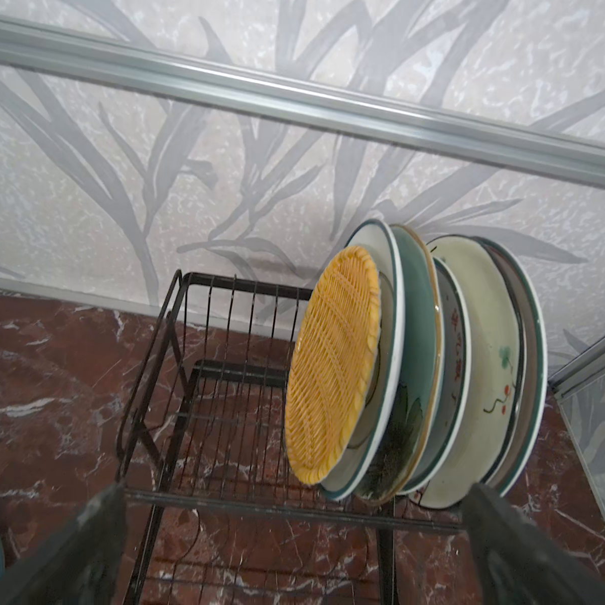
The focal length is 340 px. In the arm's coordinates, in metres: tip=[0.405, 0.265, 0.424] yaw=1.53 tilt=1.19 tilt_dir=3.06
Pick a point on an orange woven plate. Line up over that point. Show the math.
Orange woven plate: at (337, 367)
Spot straight below the gripper: (258, 598)
Gap right in the picture: about 0.044 m
Gap up in the picture: about 0.116 m
Picture right, in the arm's axes = (cos(yaw), sin(yaw)) = (cos(1.53), sin(1.53)) = (0.041, 0.999)
Picture up, in the arm's axes = (-sin(yaw), cos(yaw)) = (-0.999, 0.041)
Move = gap right * picture right + gap up * picture up = 0.044 * (0.041, 0.999) + 0.116 * (-0.999, 0.041) = (-0.114, 0.049) m
Goal = tip + move = (0.405, 0.265) + (-0.114, 0.049) = (0.291, 0.314) m
Distance to move = sqrt((-0.114)^2 + 0.049^2) = 0.124 m
Lined up before moving (within 0.02 m)? 0.124 >= 0.02, so no
